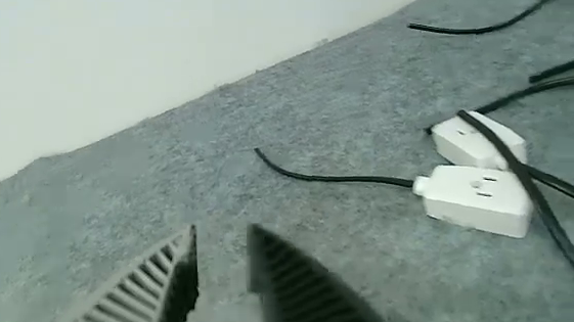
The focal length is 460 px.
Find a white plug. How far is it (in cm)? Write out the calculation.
Location: (479, 198)
Edge pixels: (467, 226), (478, 168)
Size in the image = √((478 - 467)² + (226 - 168)²) = 59 px
Physical size ≈ 3.2 cm
Distance = focal length · physical size / size in the image = 460 · 3.2 / 59 = 24.9 cm
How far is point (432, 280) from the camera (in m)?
0.229
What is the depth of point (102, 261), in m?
0.312
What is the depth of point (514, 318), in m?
0.202
